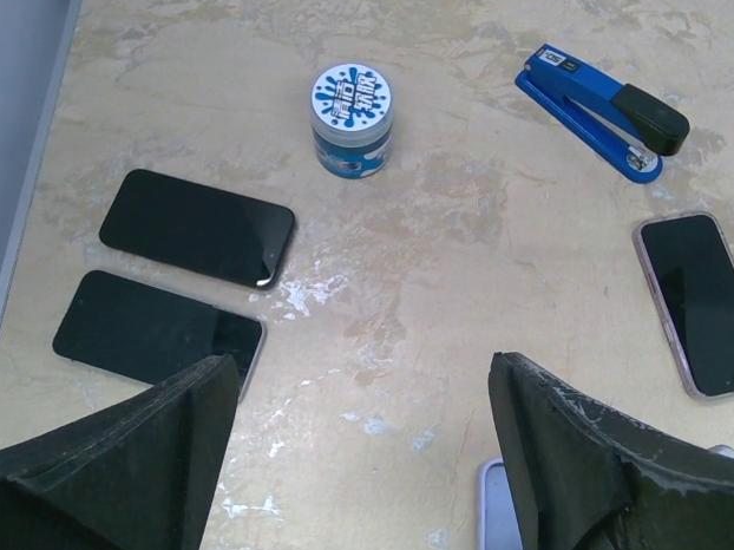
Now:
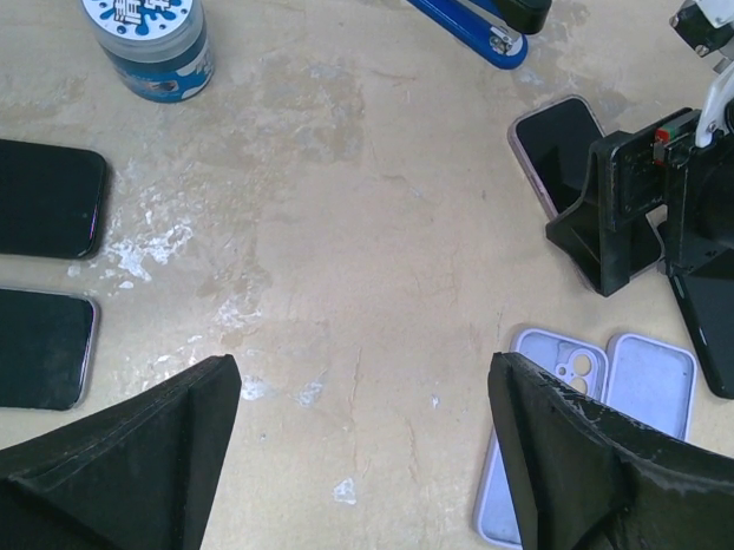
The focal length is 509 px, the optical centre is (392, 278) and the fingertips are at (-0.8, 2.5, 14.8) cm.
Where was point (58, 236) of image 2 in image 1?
[248, 268]
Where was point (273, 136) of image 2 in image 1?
[426, 215]
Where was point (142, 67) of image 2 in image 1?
[338, 150]
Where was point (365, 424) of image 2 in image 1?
[466, 480]
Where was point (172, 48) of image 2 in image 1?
[366, 139]
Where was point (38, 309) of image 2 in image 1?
[222, 322]
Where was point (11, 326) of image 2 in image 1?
[201, 331]
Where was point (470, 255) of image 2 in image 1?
[586, 343]
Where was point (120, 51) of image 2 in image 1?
[329, 136]
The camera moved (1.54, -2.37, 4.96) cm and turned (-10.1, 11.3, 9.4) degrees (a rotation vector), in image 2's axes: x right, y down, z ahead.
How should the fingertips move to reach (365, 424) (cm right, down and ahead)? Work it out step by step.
In image 1: (466, 480)
Lens distortion: small
Without the rotation = (466, 480) rotated by (10.1, -11.3, -9.4) degrees = (387, 374)
Disparity in y = 374 − 424 = -50 px
Pixels from centre = 374 − 278 = 96 px
Depth = (focal length × move down − pixels from centre × move ahead) ÷ disparity = (509 × (-2.37) − 96 × 4.96) ÷ (-50) = (-1206.33 − 476.16) ÷ (-50) = -1682.49 ÷ (-50) = 33.6 cm
Right of the camera = (x − centre x) × depth ÷ focal length = (365 − 392) × 33.6 ÷ 509 = -1.8 cm
Down from the camera = (y − centre y) × depth ÷ focal length = (424 − 278) × 33.6 ÷ 509 = 9.6 cm
From the fingertips = (right, down, depth) − fingertips = (-1.8, 9.6, 33.6) − (-0.8, 2.5, 14.8) = (-1.0, 7.1, 18.8) cm
Between the fingers? no
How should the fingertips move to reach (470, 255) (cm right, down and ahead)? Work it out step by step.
In image 1: (586, 343)
Lens distortion: small
Without the rotation = (586, 343) rotated by (10.1, -11.3, -9.4) degrees = (478, 229)
Disparity in y = 229 − 255 = -26 px
Pixels from centre = 229 − 278 = -49 px
Depth = (focal length × move down − pixels from centre × move ahead) ÷ disparity = (509 × (-2.37) − (-49) × 4.96) ÷ (-26) = (-1206.33 − (-243.04)) ÷ (-26) = -963.29 ÷ (-26) = 37.0 cm
Right of the camera = (x − centre x) × depth ÷ focal length = (470 − 392) × 37.0 ÷ 509 = 5.7 cm
Down from the camera = (y − centre y) × depth ÷ focal length = (255 − 278) × 37.0 ÷ 509 = -1.7 cm
From the fingertips = (right, down, depth) − fingertips = (5.7, -1.7, 37.0) − (-0.8, 2.5, 14.8) = (6.5, -4.2, 22.2) cm
Between the fingers? no
